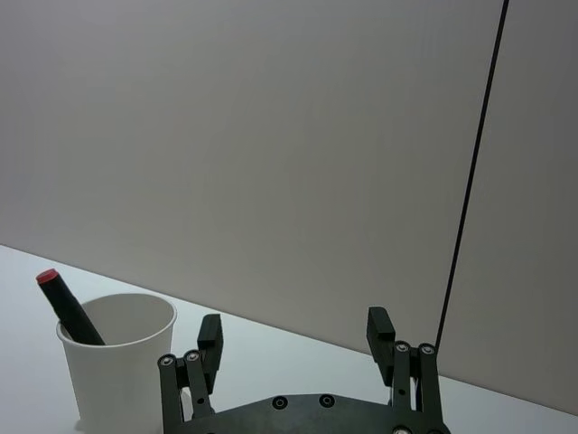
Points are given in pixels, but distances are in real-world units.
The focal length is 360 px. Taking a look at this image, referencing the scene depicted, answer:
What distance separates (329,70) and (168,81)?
0.230 metres

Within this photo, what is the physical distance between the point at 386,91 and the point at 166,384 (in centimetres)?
36.1

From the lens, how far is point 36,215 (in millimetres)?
660

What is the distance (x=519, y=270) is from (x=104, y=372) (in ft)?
1.318

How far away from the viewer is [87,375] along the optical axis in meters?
0.258

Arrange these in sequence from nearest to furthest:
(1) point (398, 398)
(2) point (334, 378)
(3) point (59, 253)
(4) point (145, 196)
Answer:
1. (1) point (398, 398)
2. (2) point (334, 378)
3. (4) point (145, 196)
4. (3) point (59, 253)

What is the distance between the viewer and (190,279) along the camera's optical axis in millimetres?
549

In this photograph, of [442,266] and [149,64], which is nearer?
[442,266]

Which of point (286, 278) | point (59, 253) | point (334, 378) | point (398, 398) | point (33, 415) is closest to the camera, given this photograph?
point (398, 398)

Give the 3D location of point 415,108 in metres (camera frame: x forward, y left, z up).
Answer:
(0.381, -0.138, 0.118)

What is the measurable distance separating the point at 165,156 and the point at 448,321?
0.435 metres

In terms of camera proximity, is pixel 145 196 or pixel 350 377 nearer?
pixel 350 377

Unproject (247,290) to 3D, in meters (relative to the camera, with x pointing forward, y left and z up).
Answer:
(0.513, 0.058, -0.105)

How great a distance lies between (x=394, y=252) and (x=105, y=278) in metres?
0.488

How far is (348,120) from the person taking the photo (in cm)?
41.1

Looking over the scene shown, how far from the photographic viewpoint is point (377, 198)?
1.364 feet

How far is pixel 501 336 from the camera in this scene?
39.4cm

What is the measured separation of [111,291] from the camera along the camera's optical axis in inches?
22.74

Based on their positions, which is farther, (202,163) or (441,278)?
(202,163)

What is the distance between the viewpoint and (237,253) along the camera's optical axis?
507 millimetres

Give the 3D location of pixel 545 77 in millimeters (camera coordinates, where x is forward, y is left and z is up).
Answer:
(332, -244, 132)

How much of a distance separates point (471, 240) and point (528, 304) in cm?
8.9

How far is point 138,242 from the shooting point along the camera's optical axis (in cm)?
57.5
